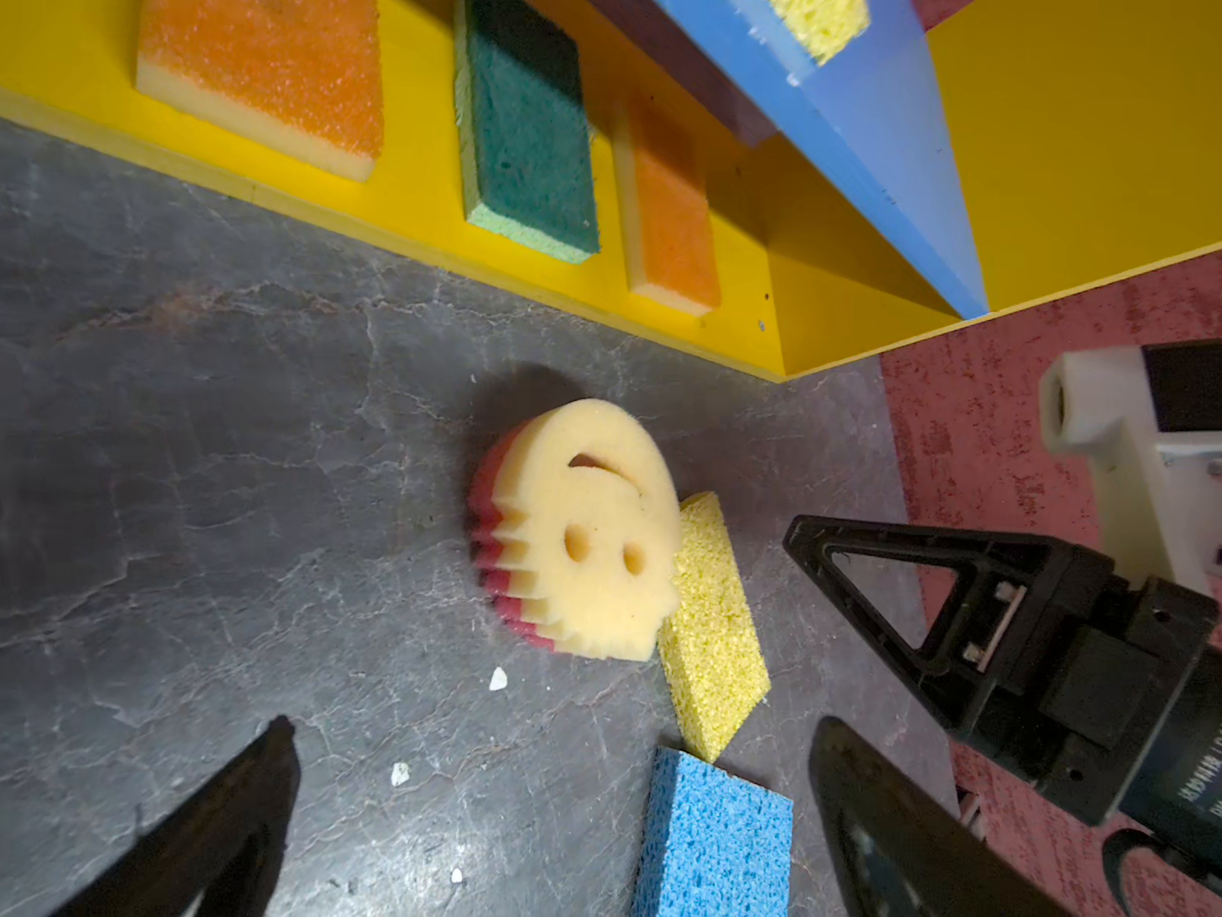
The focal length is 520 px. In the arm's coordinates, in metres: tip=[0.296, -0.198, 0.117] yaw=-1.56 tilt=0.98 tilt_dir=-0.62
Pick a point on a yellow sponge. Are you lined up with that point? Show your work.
Yellow sponge: pixel (709, 641)
Spot straight below the gripper: (334, 688)
Offset right in the picture ≈ 0.200 m
Offset up in the picture ≈ 0.005 m
Picture right, in the arm's axes = (cos(yaw), sin(yaw)) = (cos(-1.56), sin(-1.56)) = (0.011, -1.000)
Picture up, in the arm's axes = (-sin(yaw), cos(yaw)) = (1.000, 0.011)
Move = offset right * picture right + offset up * picture up = 0.200 * (0.011, -1.000) + 0.005 * (1.000, 0.011) = (0.007, -0.200) m
Target = tip + move = (0.296, -0.198) + (0.007, -0.200) = (0.303, -0.398) m
Length of the move = sqrt(0.007^2 + (-0.200)^2) = 0.200 m
Lined up (within 0.02 m)? 0.200 >= 0.02, so no
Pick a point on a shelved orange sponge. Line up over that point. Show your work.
Shelved orange sponge: pixel (272, 68)
Spot straight below the gripper: (334, 688)
Offset right in the picture ≈ -0.050 m
Offset up in the picture ≈ 0.179 m
Picture right, in the arm's axes = (cos(yaw), sin(yaw)) = (cos(-1.56), sin(-1.56)) = (0.011, -1.000)
Picture up, in the arm's axes = (-sin(yaw), cos(yaw)) = (1.000, 0.011)
Move = offset right * picture right + offset up * picture up = -0.050 * (0.011, -1.000) + 0.179 * (1.000, 0.011) = (0.178, 0.052) m
Target = tip + move = (0.296, -0.198) + (0.178, 0.052) = (0.474, -0.146) m
Length of the move = sqrt(0.178^2 + 0.052^2) = 0.185 m
Lined up already (within 0.02 m)? 0.185 >= 0.02, so no
